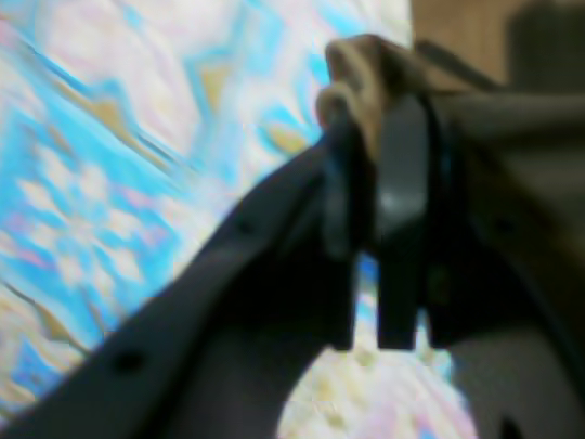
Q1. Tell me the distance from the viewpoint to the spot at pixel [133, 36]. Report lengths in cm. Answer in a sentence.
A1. The spot at pixel [133, 36] is at a depth of 20.7 cm.

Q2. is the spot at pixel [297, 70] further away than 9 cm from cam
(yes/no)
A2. Yes

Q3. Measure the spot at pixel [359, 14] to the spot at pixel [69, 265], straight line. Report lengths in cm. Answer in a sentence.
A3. The 3D distance between the spot at pixel [359, 14] and the spot at pixel [69, 265] comes to 16.9 cm.

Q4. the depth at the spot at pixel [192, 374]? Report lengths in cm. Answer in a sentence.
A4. The spot at pixel [192, 374] is at a depth of 6.6 cm.

